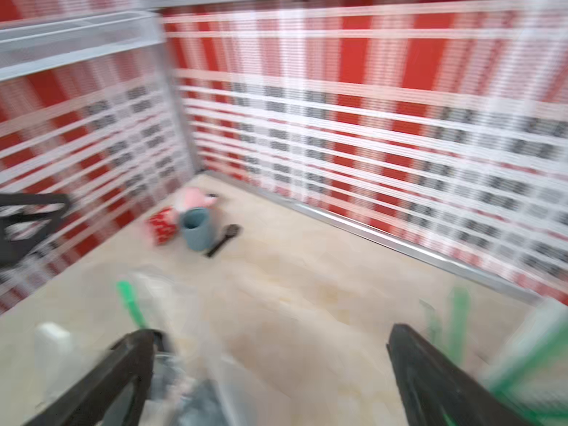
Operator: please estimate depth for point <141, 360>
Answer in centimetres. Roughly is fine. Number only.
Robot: 9
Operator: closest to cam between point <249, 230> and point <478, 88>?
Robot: point <478, 88>
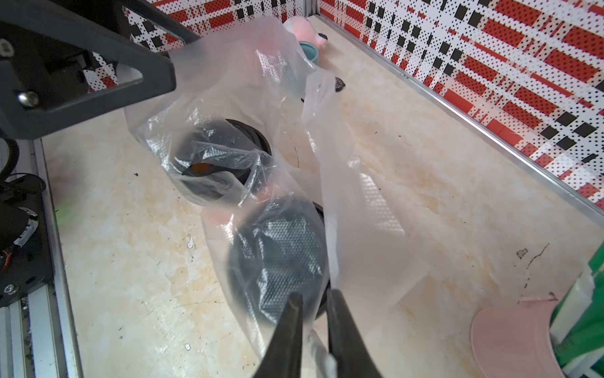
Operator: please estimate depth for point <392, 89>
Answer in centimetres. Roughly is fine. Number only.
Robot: 52
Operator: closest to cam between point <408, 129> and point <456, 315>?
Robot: point <456, 315>
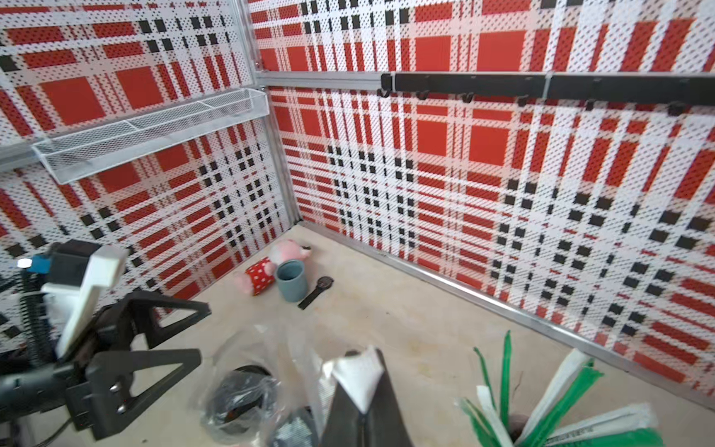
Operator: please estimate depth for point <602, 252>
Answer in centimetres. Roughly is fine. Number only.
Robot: 50
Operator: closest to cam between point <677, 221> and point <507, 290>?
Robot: point <677, 221>
